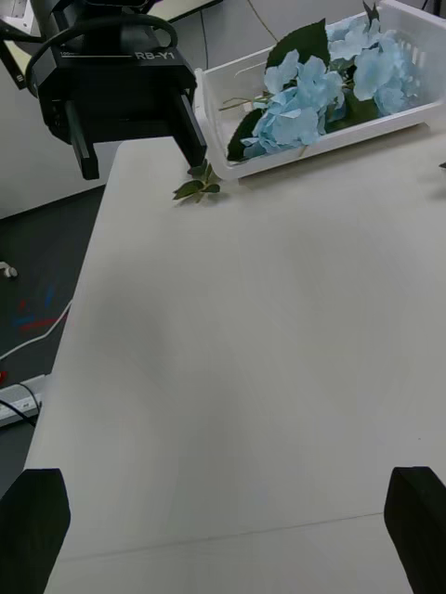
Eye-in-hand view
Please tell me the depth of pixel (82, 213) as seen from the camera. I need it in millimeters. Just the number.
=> 2422
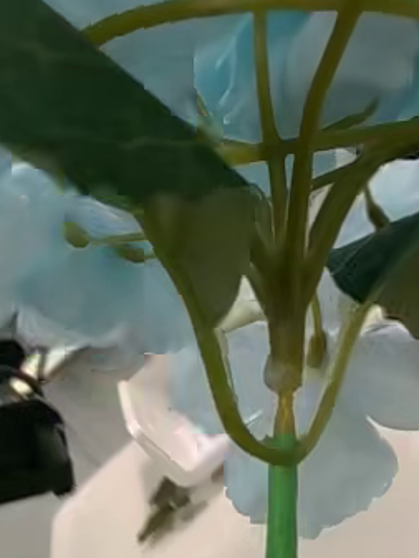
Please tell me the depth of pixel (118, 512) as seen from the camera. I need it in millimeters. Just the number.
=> 944
